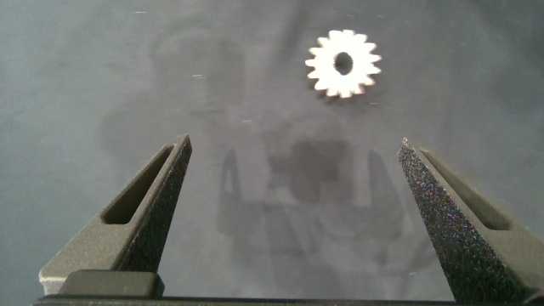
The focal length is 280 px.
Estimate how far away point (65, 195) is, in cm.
20.7
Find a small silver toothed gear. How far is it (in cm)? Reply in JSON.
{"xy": [344, 42], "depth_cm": 17.0}
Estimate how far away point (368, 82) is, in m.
0.17
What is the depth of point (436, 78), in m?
0.19
